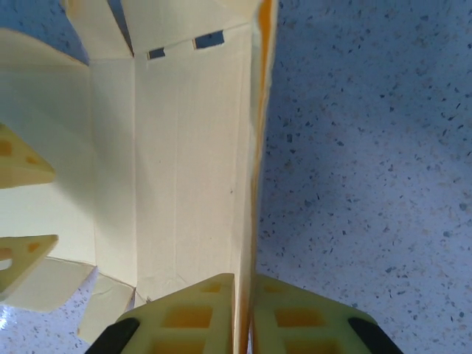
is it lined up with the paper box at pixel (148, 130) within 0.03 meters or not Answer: Nope
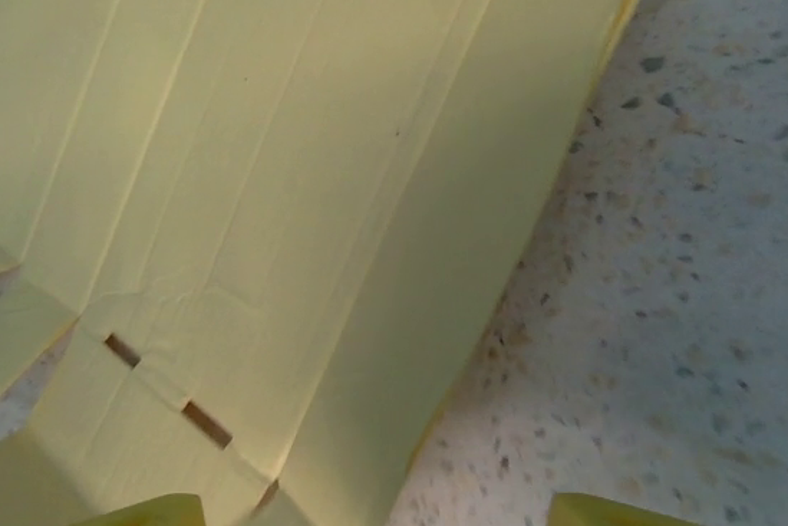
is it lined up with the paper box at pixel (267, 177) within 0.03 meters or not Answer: Nope
